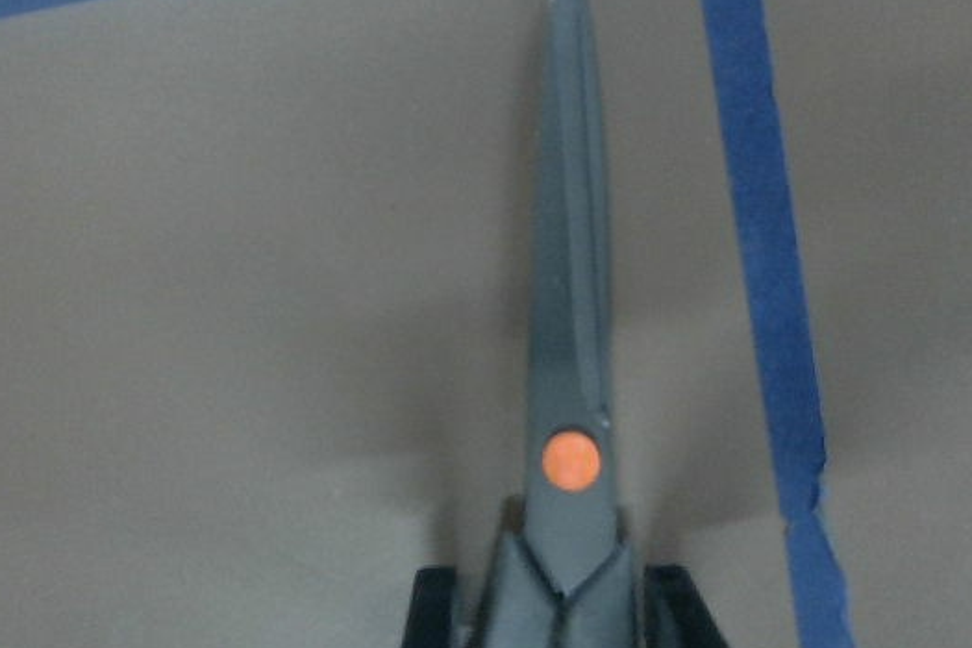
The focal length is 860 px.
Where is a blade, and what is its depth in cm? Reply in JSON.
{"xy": [571, 530], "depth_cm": 14.9}
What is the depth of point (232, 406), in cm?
15.6
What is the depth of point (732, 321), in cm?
15.1
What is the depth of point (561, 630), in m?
0.148
